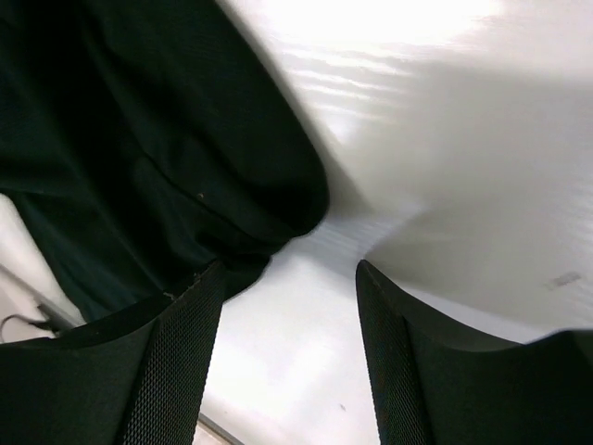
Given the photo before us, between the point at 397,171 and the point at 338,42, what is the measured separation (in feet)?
0.14

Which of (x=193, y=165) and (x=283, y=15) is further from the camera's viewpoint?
(x=193, y=165)

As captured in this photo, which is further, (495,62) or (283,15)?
(283,15)

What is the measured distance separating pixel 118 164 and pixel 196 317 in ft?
0.36

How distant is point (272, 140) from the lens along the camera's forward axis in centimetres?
13.7

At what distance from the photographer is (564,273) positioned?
0.11m

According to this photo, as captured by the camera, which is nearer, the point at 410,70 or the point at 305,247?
the point at 410,70

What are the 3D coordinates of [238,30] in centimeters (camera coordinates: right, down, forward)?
(-2.2, -6.5, 12.3)

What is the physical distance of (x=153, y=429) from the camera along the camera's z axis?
8.0 centimetres

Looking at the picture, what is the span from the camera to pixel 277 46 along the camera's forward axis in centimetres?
11.9

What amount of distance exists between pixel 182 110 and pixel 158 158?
0.084 ft

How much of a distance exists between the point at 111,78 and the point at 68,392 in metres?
0.14

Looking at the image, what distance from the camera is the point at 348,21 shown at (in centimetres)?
10.3

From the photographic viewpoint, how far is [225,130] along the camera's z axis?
0.14m

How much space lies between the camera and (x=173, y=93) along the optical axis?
0.481 feet

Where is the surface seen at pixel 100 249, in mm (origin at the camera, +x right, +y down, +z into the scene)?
(-132, 19, 233)

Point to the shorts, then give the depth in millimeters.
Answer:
[139, 139], 166 millimeters

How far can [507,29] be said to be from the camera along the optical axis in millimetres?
84
